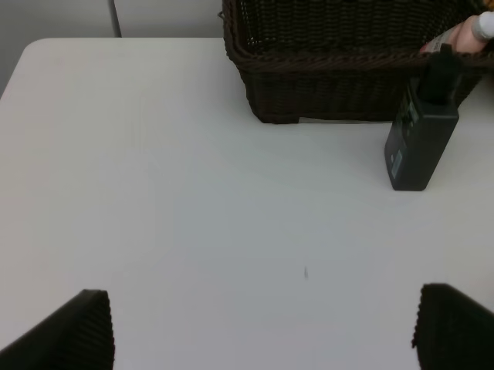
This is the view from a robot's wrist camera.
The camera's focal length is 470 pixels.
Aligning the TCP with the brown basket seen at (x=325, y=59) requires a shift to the right.
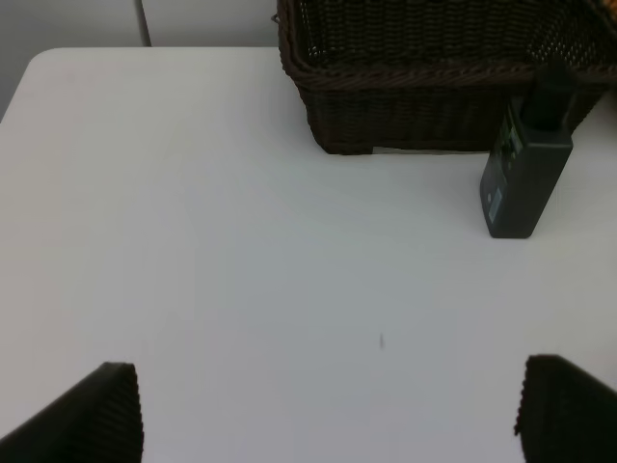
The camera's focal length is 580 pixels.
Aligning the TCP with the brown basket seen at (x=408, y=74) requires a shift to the right.
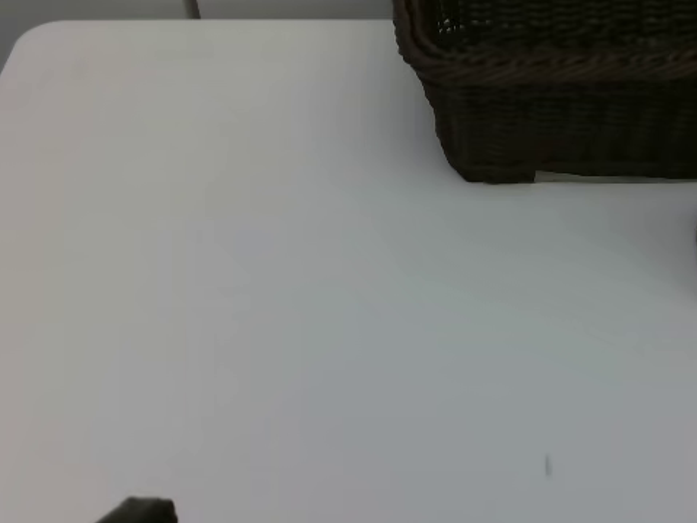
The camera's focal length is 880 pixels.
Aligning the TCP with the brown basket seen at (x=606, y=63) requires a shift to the right.
